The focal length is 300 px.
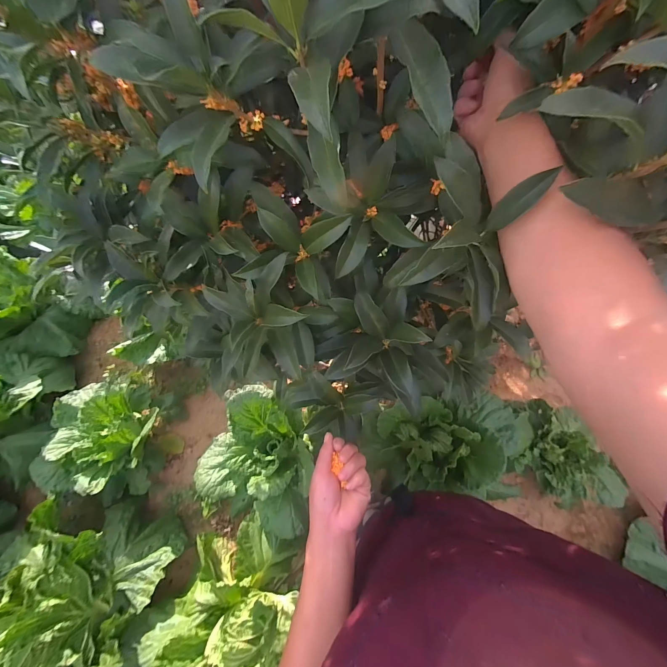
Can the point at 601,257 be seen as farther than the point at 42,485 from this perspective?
No

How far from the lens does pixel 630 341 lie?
21.0 centimetres

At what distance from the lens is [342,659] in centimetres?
22.3

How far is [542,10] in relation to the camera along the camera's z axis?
0.756 ft

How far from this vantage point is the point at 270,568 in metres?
1.058

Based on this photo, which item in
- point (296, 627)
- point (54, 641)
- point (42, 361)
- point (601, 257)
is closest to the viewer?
point (601, 257)

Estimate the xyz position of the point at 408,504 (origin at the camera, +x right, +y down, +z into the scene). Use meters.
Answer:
(0.113, 0.258, 0.450)

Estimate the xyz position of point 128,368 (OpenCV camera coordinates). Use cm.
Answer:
(-104.1, 17.6, 151.1)

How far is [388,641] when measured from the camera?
21.9 cm

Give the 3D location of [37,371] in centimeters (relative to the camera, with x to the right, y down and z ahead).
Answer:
(-131.2, 16.9, 131.7)

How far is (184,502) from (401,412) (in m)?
0.963

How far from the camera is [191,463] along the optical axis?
1.247 metres

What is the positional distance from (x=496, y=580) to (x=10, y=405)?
1582 mm

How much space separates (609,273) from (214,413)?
54.33 inches

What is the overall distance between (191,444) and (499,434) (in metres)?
1.229

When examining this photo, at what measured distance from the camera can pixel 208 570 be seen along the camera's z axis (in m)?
0.897

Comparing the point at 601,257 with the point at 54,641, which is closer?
the point at 601,257

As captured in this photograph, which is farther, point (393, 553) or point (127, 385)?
point (127, 385)

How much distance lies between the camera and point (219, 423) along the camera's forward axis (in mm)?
1323

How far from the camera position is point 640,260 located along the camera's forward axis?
0.224 m

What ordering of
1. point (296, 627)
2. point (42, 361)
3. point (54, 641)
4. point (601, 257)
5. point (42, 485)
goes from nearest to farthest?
point (601, 257) < point (296, 627) < point (54, 641) < point (42, 485) < point (42, 361)

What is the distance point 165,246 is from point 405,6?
32.9 centimetres

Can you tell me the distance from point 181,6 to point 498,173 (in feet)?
0.987
